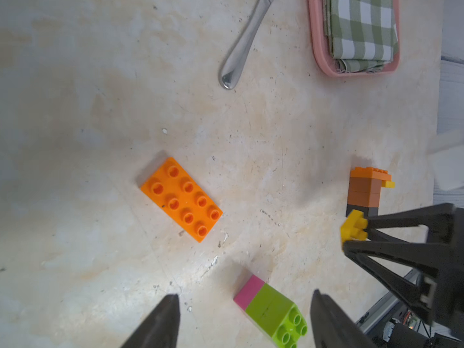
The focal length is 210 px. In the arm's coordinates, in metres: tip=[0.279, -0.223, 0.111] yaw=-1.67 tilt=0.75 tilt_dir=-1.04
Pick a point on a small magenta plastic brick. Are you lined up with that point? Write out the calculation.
Small magenta plastic brick: pixel (249, 291)
Spot straight below the gripper: (169, 240)
Error right in the picture ≈ 0.073 m
Error up in the picture ≈ -0.060 m
Picture right, in the arm's axes = (cos(yaw), sin(yaw)) = (cos(-1.67), sin(-1.67)) = (-0.099, -0.995)
Picture up, in the arm's axes = (-sin(yaw), cos(yaw)) = (0.995, -0.099)
Move = error right * picture right + error up * picture up = 0.073 * (-0.099, -0.995) + (-0.060) * (0.995, -0.099) = (-0.067, -0.067) m
Goal = tip + move = (0.279, -0.223) + (-0.067, -0.067) = (0.212, -0.290) m
Distance to move = sqrt((-0.067)^2 + (-0.067)^2) = 0.095 m
Lined up (within 0.02 m)? 0.095 >= 0.02, so no
